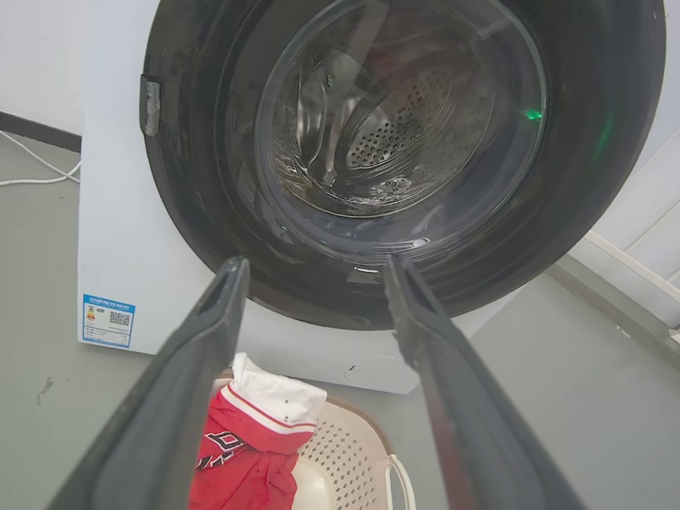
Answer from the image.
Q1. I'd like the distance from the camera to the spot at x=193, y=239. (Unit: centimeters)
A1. Approximately 39.4 centimeters.

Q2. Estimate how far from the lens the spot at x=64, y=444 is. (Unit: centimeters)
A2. 45.1 centimeters from the camera.

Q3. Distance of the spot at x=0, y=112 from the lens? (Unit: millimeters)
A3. Approximately 831 millimeters.

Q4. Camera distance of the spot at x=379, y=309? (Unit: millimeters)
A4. About 498 millimeters from the camera.

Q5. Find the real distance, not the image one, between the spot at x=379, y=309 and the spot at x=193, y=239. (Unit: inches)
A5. roughly 10.5 inches

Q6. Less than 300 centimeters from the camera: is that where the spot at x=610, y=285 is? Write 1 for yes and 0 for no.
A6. 1

